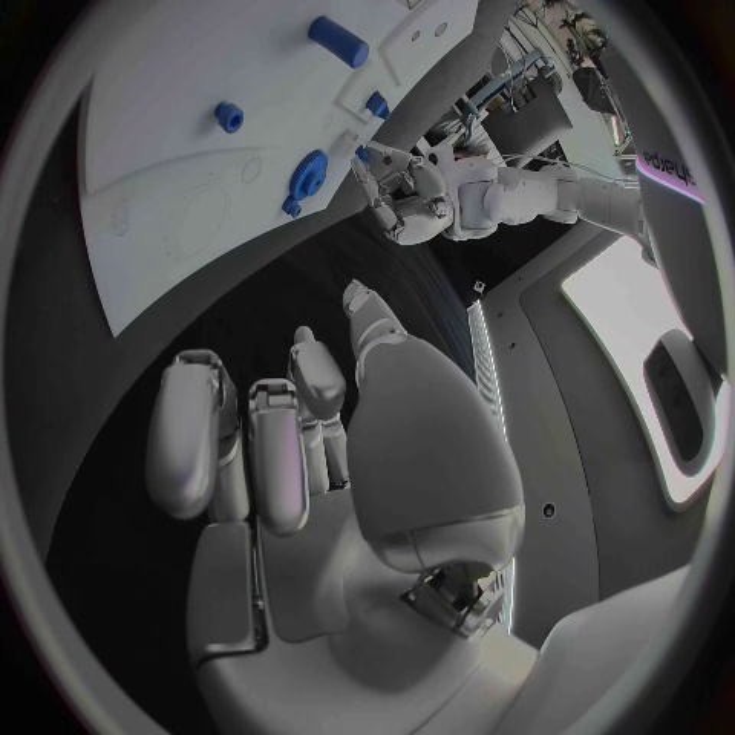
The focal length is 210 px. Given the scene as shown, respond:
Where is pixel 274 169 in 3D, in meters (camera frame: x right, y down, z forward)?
(-0.088, -0.162, 0.163)

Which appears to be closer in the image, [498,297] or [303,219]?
[303,219]

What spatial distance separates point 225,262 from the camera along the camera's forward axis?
0.704ft

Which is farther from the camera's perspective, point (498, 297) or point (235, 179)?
point (498, 297)

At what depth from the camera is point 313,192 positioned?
0.231m

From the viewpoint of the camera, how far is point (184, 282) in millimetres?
160

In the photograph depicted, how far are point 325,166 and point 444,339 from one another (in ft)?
5.621

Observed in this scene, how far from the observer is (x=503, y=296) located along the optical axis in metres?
2.464

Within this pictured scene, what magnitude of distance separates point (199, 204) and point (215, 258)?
0.246 feet

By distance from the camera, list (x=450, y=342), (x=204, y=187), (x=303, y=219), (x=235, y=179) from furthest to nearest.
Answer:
(x=450, y=342) → (x=303, y=219) → (x=235, y=179) → (x=204, y=187)

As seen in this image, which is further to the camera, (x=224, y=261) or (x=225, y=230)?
(x=224, y=261)

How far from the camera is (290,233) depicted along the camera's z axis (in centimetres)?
33.7

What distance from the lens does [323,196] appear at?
32.3 cm

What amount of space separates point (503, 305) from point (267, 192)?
10.045 feet

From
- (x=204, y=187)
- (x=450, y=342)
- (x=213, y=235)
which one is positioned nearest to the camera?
(x=204, y=187)

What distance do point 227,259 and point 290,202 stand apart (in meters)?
0.099

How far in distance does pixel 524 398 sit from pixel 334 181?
214.6 centimetres

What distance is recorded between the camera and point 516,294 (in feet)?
7.347

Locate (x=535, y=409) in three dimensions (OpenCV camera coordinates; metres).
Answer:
(1.590, 0.316, 1.477)

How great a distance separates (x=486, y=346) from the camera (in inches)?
92.60

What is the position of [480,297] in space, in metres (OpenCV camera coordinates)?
(1.897, -0.883, 2.912)

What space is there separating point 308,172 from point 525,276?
10.440 feet

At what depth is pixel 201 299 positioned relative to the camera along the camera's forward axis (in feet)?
0.679
